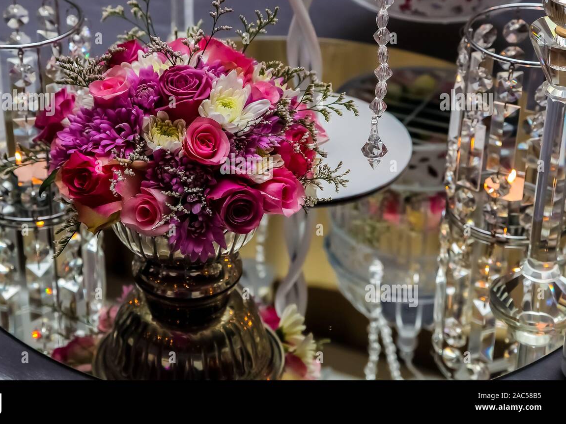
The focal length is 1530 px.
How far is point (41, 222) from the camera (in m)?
1.415
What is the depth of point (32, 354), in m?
1.254
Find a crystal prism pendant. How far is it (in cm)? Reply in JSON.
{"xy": [374, 150], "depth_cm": 118.3}
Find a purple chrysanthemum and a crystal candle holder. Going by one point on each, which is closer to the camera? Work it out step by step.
Purple chrysanthemum: at (190, 200), depth ~ 116.9 cm
Crystal candle holder: at (496, 124), depth ~ 136.6 cm
Depths: 116.9 < 136.6
Answer: purple chrysanthemum
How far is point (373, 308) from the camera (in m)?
1.316
